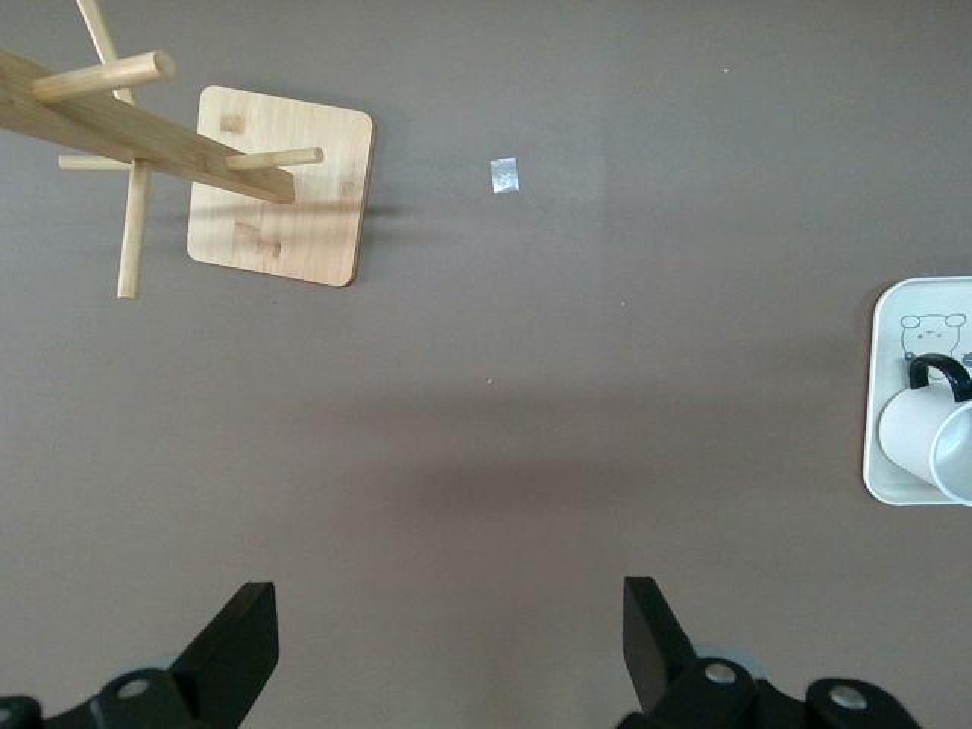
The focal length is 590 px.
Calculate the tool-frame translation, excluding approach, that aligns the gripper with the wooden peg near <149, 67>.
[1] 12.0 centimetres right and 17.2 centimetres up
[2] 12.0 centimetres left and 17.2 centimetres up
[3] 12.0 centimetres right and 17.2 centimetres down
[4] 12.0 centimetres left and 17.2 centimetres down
2
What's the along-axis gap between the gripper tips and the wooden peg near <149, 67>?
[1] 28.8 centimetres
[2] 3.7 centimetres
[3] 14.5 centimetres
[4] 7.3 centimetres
4
